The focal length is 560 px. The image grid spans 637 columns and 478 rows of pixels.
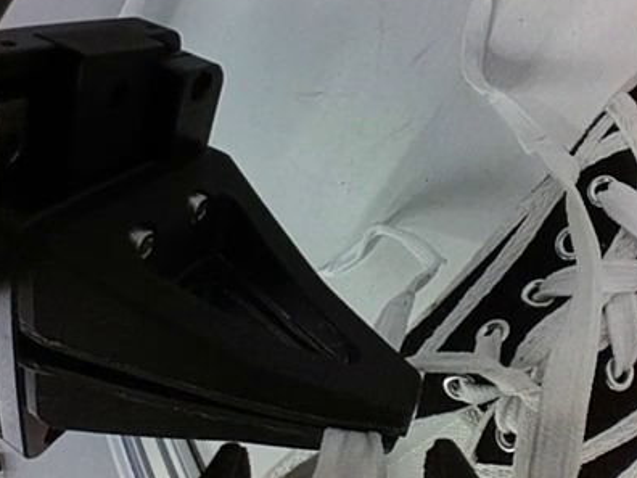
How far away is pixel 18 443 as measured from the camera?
0.117 meters

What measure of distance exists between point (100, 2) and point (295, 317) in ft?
1.786

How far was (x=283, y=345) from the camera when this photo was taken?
106 millimetres

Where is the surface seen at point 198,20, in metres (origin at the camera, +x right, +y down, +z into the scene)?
(-0.093, -0.165, 0.394)

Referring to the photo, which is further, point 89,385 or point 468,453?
point 468,453

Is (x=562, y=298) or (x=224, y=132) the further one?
(x=224, y=132)

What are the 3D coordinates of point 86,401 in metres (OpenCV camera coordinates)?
(-0.048, 0.034, 0.105)

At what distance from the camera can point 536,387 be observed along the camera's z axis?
0.110 meters

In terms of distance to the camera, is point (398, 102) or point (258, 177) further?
point (258, 177)

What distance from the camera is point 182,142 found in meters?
0.129

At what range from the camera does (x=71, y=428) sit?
11.0 centimetres

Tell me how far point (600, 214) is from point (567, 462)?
59 mm

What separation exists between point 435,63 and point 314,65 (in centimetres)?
8.1

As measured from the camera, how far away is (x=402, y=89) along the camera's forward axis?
0.239m

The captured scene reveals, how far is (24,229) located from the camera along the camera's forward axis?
90 millimetres

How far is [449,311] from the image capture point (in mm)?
137

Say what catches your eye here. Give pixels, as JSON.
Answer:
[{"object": "laces", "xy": [568, 327]}]

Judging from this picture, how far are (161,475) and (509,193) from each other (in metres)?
0.282
